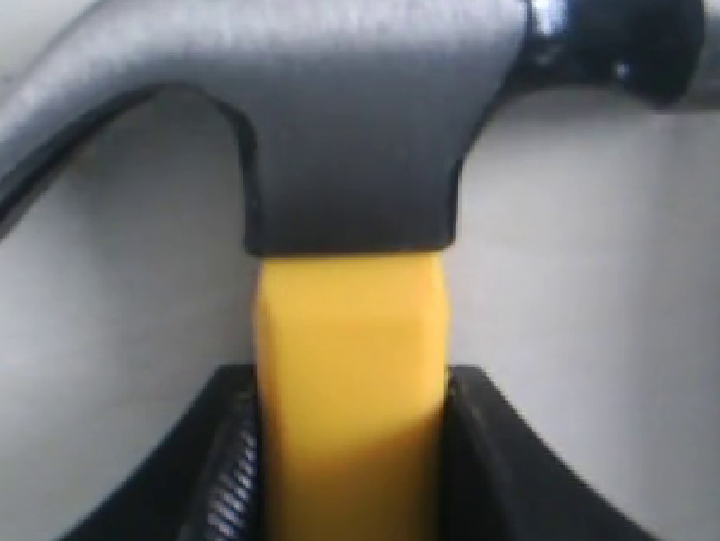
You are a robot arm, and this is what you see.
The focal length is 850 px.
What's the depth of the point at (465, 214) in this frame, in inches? 4.9 inches
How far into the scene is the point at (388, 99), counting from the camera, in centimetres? 8.8 centimetres
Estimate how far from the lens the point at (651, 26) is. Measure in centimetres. 8.9 centimetres
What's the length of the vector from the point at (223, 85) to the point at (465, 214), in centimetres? 5.0 centimetres
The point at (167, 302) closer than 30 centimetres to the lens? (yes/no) yes
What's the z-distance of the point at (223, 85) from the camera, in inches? 3.4 inches
